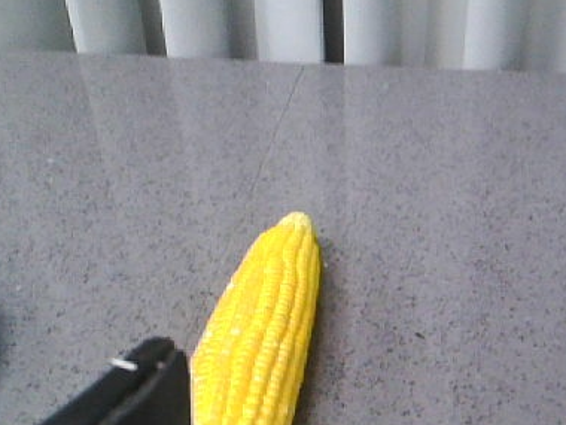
Compute the distance along the gripper's forward axis from the finger tips to the corn.
(A) 18.3 cm
(B) 26.9 cm
A
Determine the left-right offset of the corn from the fingertips.
(A) right by 6.0 cm
(B) left by 6.0 cm
B
